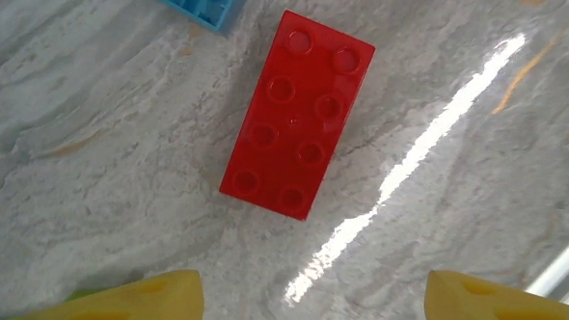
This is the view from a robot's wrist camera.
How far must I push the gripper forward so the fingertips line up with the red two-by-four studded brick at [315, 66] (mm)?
about 53 millimetres

